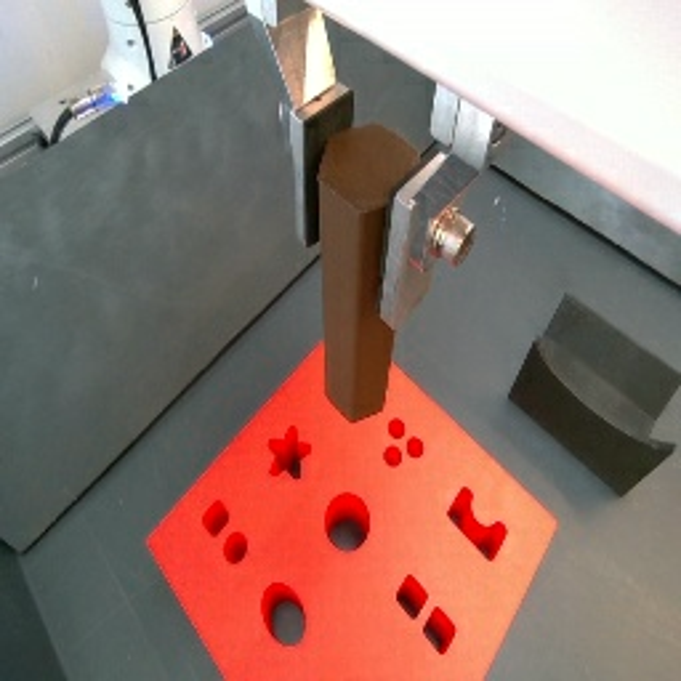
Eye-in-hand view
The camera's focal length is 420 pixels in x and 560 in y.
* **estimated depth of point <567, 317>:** 43.9 centimeters
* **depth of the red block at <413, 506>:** 33.2 centimeters
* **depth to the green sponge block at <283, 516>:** green sponge block not visible
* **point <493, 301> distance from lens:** 48.4 centimeters
